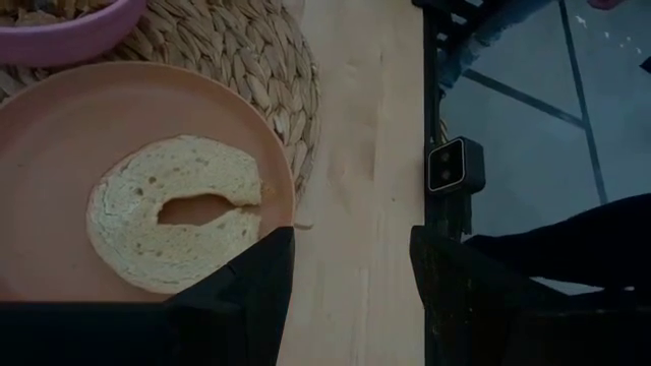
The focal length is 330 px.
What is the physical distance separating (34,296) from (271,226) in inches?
5.33

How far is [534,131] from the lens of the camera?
179.7 cm

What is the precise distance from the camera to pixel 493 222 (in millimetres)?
1461

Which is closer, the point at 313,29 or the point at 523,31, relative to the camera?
the point at 313,29

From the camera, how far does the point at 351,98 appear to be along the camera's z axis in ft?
1.08

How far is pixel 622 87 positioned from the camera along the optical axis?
234.2cm

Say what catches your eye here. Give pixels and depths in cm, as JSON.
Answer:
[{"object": "toast slice", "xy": [174, 224], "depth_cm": 20.3}]

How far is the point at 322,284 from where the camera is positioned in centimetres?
26.0

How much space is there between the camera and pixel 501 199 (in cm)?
152.6

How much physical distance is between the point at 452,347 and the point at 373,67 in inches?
12.70

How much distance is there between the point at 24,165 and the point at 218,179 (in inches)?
4.47

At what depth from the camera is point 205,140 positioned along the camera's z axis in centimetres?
22.4

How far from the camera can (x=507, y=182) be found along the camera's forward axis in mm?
1575

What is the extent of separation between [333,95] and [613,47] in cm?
326.0

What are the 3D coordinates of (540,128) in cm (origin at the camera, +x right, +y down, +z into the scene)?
(119.0, -32.1, 182.4)

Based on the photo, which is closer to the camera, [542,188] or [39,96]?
[39,96]

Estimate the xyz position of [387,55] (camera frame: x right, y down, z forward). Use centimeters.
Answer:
(6.7, -14.7, 36.8)

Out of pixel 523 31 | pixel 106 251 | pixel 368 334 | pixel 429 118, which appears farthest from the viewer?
pixel 523 31
